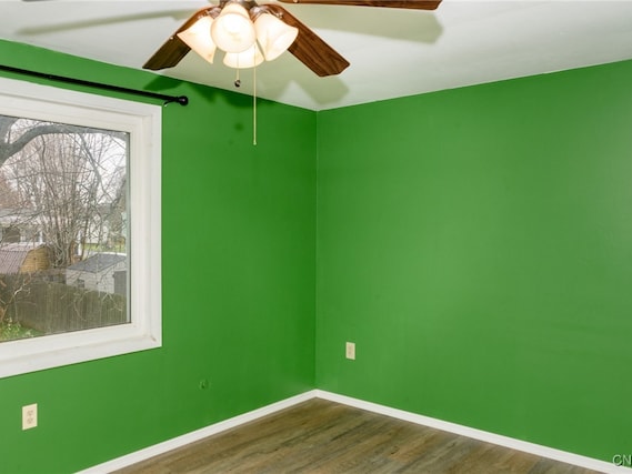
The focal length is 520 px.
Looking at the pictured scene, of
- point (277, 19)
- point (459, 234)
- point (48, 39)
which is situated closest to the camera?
point (277, 19)

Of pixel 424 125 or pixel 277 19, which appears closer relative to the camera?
pixel 277 19

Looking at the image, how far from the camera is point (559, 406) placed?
3.11 metres

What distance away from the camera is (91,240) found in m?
2.96

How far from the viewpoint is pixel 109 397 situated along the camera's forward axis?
2.89 metres

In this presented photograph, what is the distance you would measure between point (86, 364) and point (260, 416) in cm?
139

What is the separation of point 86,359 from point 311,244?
195 centimetres

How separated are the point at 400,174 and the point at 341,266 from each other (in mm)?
865

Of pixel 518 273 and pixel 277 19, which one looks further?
pixel 518 273

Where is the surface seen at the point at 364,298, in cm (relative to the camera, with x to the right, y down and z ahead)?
(37, 47, 396)

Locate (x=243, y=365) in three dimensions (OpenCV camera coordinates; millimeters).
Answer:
(-509, 908, 3628)

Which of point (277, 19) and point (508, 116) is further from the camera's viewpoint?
point (508, 116)

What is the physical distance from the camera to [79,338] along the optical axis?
9.44 feet

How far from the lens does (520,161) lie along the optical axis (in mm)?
3235

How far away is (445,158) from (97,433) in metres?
2.75

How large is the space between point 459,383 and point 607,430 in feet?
2.86

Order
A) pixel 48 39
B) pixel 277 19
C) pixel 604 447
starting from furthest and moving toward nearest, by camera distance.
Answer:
pixel 604 447, pixel 48 39, pixel 277 19

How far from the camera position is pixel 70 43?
8.43 ft

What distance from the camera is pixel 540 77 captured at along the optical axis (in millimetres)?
3157

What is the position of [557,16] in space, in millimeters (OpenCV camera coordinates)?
(1053, -967, 2289)

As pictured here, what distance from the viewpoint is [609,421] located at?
295 cm

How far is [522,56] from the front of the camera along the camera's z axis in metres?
2.82

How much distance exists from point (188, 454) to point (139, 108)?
210cm
